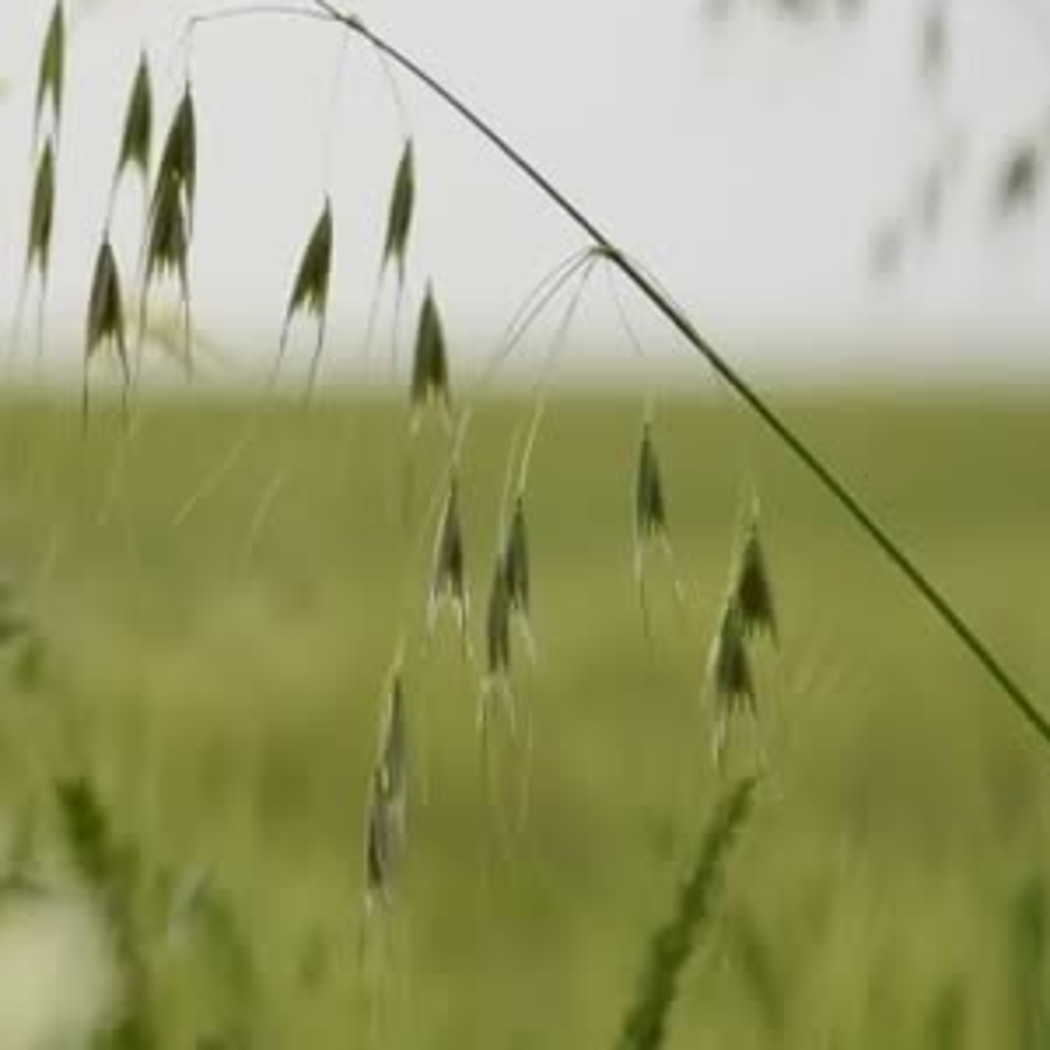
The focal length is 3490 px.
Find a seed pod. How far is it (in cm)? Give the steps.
Position in the image: (386, 796)
Edge pixels: (379, 901), (397, 670)
Apparent size = √((397 − 379)² + (901 − 670)²) = 232 px
Actual size ≈ 2.7 cm
Distance = focal length × actual size / apparent size = 3490 × 2.7 / 232 = 40.6 cm
